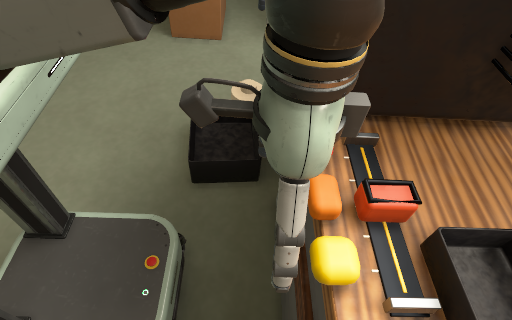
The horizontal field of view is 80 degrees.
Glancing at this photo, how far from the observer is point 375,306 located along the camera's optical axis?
431 millimetres

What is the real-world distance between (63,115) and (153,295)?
137.0 centimetres

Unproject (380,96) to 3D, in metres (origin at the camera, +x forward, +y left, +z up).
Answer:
(0.632, -0.256, 0.131)

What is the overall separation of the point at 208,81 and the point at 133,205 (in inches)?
55.49

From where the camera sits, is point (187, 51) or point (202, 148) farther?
point (187, 51)

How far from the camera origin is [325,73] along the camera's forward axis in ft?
0.52

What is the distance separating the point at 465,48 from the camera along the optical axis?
1.806 ft

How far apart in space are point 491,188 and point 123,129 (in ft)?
5.66

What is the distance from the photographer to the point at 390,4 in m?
0.49

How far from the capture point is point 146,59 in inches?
88.66

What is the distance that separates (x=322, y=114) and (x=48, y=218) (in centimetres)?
109.5

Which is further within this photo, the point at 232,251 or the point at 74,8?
the point at 232,251

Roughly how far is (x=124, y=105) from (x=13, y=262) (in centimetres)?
113.2

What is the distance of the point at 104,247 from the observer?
1062 millimetres

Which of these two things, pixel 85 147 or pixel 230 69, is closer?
pixel 85 147

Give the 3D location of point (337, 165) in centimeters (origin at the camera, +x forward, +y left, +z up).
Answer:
(59.5, -15.8, -1.1)

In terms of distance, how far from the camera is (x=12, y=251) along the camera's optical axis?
1.03 metres

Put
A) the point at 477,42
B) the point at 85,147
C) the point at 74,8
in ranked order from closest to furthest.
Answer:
the point at 74,8
the point at 477,42
the point at 85,147

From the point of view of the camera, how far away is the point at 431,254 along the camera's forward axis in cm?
46.2

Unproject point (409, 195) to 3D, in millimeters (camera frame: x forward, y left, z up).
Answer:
(490, -245, -57)

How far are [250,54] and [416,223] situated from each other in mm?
2109

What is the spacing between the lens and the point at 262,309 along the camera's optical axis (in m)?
1.21

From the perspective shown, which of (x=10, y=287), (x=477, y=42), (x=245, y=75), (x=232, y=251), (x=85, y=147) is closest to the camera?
(x=477, y=42)
